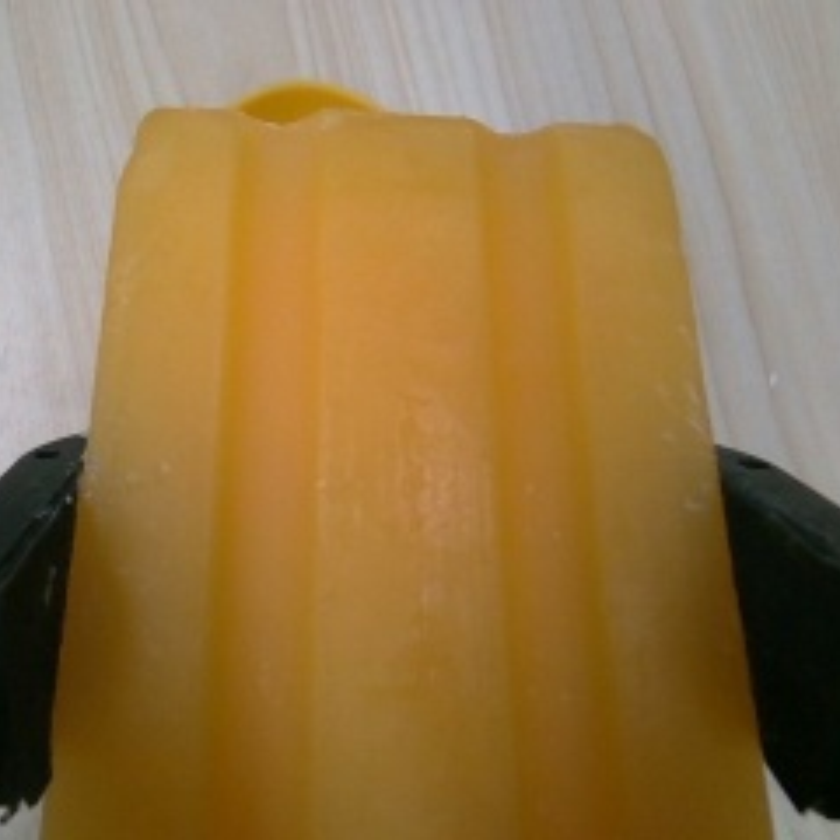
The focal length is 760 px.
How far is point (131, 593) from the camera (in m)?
0.074
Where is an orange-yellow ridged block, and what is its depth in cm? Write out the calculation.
Pixel: (407, 645)
Edge pixels: (89, 475), (712, 475)
Span in pixels = 712 - 89 = 623 px
True span ≈ 6.4 cm
Depth = focal length · true span / span in pixels = 760 · 6.4 / 623 = 7.8 cm
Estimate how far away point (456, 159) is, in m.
0.086
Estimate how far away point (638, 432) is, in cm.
7.7
